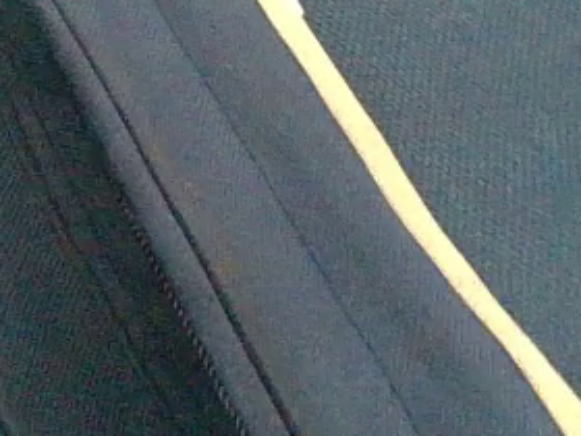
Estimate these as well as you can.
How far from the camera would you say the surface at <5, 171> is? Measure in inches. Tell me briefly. About 5.2 inches.
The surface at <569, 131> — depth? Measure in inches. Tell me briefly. 7.7 inches.
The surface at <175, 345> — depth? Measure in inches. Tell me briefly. Estimated at 5.3 inches.
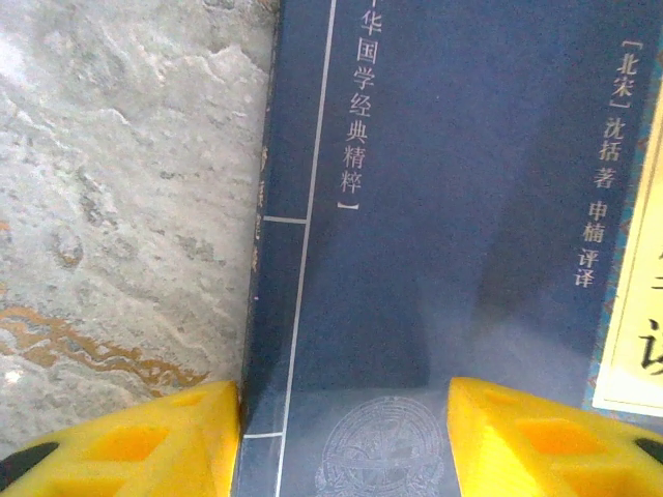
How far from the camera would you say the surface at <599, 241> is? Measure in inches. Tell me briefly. About 3.8 inches.
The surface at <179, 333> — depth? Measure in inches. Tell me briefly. 3.5 inches.
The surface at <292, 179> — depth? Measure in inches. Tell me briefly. Estimated at 3.3 inches.
